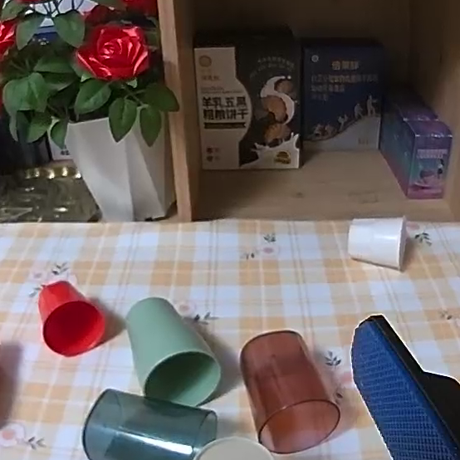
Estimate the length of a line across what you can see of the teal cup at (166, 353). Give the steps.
True size ≈ 6.4 cm
Opposite edges: (136, 374), (199, 333)
Size in the image = sqrt((199 - 136)^2 + (374 - 333)^2) = 75 px
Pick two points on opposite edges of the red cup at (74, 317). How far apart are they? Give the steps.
True size ≈ 6.3 cm
Opposite edges: (41, 321), (102, 314)
Size in the image = sqrt((102 - 41)^2 + (321 - 314)^2) = 61 px
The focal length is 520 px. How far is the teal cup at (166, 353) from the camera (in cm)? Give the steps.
Depth = focal length * true size / size in the image = 520 * 6.4 / 75 = 44.4 cm
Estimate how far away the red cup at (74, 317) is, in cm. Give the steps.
Depth = focal length * true size / size in the image = 520 * 6.3 / 61 = 53.7 cm
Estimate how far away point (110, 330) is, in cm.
53.6
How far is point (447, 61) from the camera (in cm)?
68.1
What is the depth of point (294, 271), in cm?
59.7
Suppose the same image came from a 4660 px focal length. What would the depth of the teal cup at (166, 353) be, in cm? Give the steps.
Depth = focal length * true size / size in the image = 4660 * 6.4 / 75 = 397.7 cm
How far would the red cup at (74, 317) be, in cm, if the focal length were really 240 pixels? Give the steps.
Depth = focal length * true size / size in the image = 240 * 6.3 / 61 = 24.8 cm
